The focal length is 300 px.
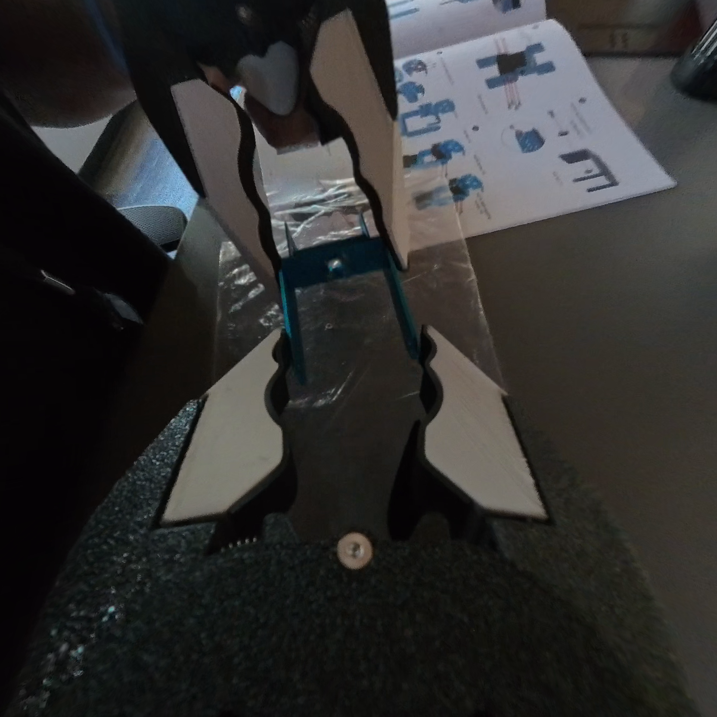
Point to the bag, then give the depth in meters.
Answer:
(446, 302), 0.198 meters

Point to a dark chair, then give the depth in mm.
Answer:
[58,310], 168 mm

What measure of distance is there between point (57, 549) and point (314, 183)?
11.33 inches

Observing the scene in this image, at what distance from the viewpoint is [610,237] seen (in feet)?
0.67

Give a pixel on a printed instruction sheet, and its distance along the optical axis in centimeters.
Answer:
[543,136], 23.9 centimeters

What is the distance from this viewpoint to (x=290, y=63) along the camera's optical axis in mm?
140

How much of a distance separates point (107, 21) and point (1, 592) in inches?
12.45

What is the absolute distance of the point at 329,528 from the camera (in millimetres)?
159

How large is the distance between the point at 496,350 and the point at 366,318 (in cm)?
8.3

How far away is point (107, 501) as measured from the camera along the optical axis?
0.06 meters

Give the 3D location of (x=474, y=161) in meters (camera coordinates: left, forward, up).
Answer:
(-0.092, 0.237, 0.155)

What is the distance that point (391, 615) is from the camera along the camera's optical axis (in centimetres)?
4.4

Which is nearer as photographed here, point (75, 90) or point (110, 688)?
point (110, 688)

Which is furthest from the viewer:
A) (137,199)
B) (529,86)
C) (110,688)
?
(137,199)

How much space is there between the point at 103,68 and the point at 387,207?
233 mm

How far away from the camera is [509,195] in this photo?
0.22 m

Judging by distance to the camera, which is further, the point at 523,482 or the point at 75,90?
the point at 75,90

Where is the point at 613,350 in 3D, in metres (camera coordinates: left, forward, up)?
(-0.151, 0.178, 0.005)

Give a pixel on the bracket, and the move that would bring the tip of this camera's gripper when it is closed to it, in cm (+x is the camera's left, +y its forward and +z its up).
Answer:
(360, 264), offset (-0.2, 1.2, 3.6)

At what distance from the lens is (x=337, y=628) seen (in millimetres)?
43

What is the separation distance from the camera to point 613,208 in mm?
211
